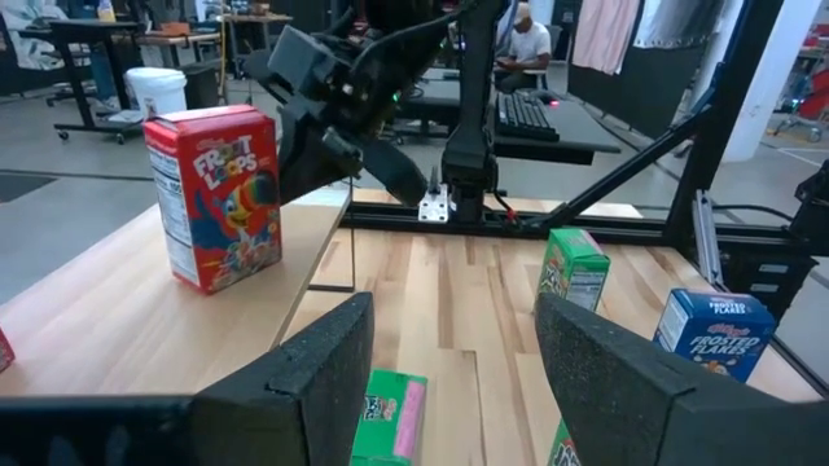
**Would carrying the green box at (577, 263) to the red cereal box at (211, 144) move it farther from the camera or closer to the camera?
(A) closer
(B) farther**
A

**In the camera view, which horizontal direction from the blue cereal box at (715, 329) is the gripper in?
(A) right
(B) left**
B

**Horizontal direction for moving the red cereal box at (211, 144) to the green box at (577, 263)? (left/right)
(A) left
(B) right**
B

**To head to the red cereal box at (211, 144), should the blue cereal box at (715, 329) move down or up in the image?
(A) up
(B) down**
A

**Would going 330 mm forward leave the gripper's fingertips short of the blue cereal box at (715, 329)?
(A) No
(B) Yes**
A

